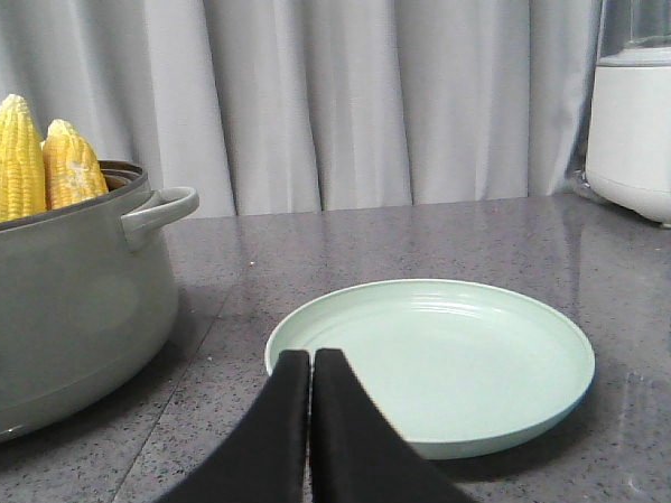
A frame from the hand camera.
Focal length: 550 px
Estimate the left/right move needed to align the gripper with the green plate at pixel (437,359). I need it in cm. Positive means right.
8.6
Estimate the left/right move needed to align the gripper with the corn at pixel (20,162). I need it in cm. Use signs: + is right.
-19.8
From the tips of the fingers, how far forward along the approach axis is the corn at pixel (20,162) (cm)?
28.3
depth from camera for the green plate at pixel (437,359)
I need it in cm.
37.2
